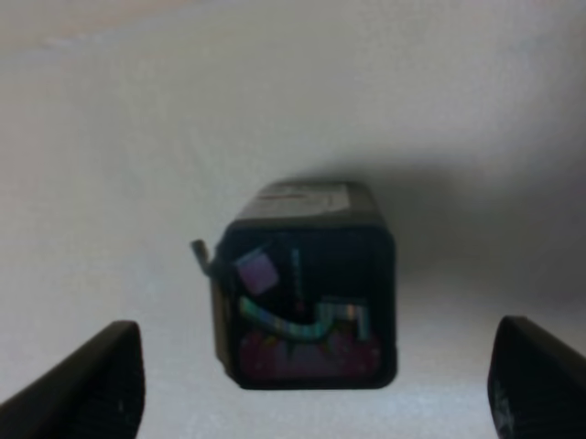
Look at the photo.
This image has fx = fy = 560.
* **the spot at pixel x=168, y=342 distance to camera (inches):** 7
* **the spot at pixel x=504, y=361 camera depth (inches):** 4
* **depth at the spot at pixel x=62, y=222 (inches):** 7
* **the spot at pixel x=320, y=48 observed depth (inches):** 7
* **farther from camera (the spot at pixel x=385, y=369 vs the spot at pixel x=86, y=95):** spot at pixel x=86, y=95
